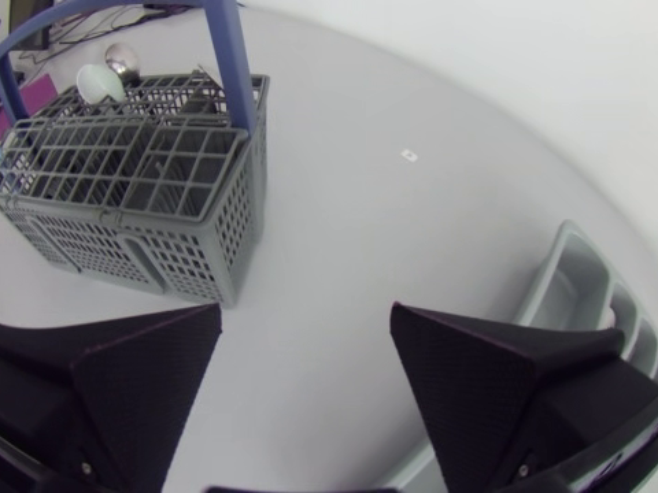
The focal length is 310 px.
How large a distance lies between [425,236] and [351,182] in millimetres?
95

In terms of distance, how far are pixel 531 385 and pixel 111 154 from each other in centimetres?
22.2

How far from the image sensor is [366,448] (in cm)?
19.1

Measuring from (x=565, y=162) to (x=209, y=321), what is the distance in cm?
59.1

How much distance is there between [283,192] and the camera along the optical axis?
30.5 cm

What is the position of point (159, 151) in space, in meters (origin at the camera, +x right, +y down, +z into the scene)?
(-0.098, -0.055, 0.156)

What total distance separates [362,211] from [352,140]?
110 millimetres

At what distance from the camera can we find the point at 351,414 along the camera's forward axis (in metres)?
0.204

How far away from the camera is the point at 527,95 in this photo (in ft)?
1.374

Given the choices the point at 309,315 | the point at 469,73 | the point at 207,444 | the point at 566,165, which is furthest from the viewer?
the point at 469,73

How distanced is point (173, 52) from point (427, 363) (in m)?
0.666

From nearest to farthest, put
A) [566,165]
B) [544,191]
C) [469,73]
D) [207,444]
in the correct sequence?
[207,444] < [544,191] < [566,165] < [469,73]

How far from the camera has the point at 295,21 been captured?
1.967 ft

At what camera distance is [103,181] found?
5.85 inches

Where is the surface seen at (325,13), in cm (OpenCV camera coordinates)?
(0.1, -53.1, 56.6)

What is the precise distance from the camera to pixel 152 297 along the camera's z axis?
230mm

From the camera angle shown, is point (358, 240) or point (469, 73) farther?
point (469, 73)

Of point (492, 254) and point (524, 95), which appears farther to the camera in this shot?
point (524, 95)

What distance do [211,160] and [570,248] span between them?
34.1cm

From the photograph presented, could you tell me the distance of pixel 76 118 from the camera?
0.549 ft

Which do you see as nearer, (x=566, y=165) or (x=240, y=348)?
(x=240, y=348)

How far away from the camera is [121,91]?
18.8 centimetres

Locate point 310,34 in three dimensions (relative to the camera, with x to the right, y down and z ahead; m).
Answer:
(-0.033, -0.446, 0.549)
